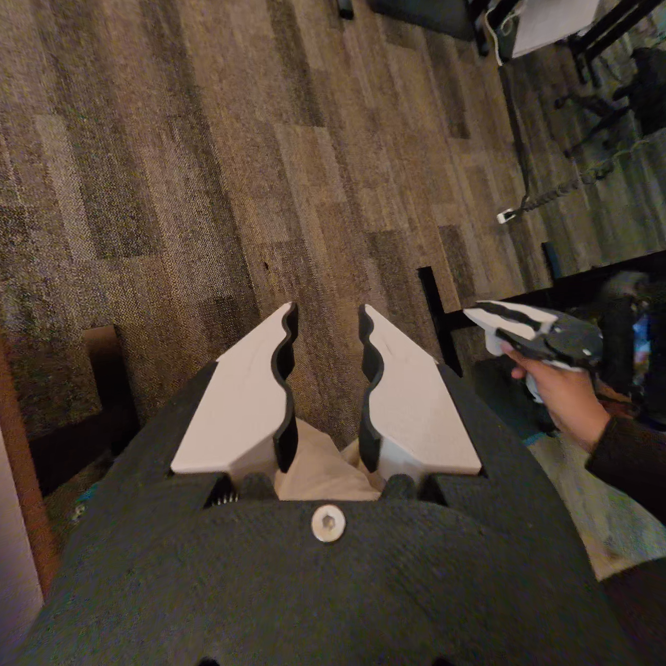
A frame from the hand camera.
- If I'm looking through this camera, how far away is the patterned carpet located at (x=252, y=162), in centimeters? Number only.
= 110.1
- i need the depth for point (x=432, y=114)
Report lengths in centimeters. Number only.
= 154.3
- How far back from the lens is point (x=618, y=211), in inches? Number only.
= 88.3
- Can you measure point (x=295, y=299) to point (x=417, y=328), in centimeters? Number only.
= 60.2
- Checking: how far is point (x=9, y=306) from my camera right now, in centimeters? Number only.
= 77.1
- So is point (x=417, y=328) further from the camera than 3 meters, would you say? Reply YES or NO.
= NO
